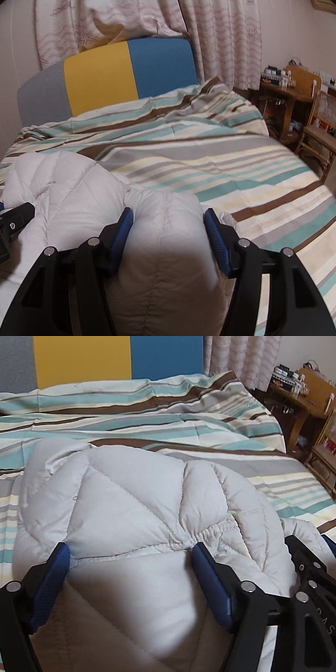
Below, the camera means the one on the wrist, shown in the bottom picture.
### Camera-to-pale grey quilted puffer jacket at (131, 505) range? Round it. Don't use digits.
Five inches.

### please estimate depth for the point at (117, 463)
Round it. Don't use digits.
Five inches.

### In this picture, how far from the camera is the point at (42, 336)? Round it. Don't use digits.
Eighteen inches.

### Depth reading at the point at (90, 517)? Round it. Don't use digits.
Five inches.

